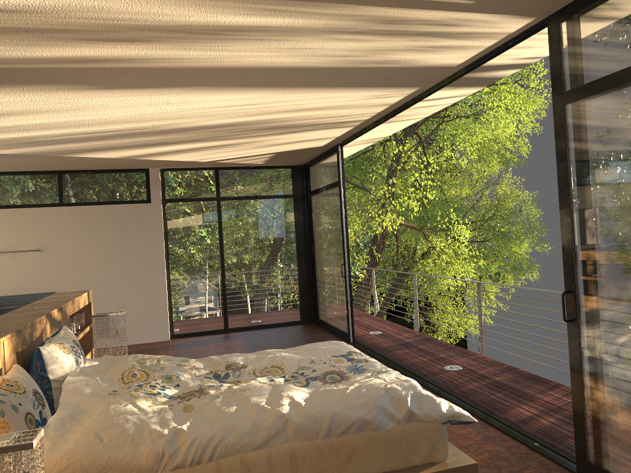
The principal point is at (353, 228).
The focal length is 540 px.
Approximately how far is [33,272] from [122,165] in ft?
7.82

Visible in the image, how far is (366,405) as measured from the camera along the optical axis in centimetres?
255

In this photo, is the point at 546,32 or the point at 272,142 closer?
the point at 546,32

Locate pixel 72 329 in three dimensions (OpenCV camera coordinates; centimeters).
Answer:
(-239, 86, 464)

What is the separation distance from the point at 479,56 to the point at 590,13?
3.17 ft

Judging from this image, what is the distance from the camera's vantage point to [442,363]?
5.50 meters

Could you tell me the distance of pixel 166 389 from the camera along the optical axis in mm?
2864

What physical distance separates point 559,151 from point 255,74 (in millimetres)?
1669

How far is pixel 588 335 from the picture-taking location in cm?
280

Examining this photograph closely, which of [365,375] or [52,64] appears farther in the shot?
[365,375]

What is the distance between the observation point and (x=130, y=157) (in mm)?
4607

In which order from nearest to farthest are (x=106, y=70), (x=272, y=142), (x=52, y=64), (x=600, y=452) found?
(x=52, y=64) → (x=106, y=70) → (x=600, y=452) → (x=272, y=142)

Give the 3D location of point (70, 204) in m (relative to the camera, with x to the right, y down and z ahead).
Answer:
(-3.91, -0.33, 7.52)

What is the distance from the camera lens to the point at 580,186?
280 cm

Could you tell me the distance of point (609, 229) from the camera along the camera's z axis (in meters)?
2.63

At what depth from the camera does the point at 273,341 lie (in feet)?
23.8

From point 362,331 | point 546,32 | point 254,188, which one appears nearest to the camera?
point 546,32

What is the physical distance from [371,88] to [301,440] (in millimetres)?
2425

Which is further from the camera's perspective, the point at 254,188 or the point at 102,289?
the point at 254,188

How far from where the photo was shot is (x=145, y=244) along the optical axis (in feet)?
25.4

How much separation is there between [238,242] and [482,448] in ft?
18.4

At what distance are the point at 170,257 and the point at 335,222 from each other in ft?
8.58

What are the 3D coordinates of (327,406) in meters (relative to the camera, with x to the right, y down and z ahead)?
(-0.12, 0.82, 2.52)
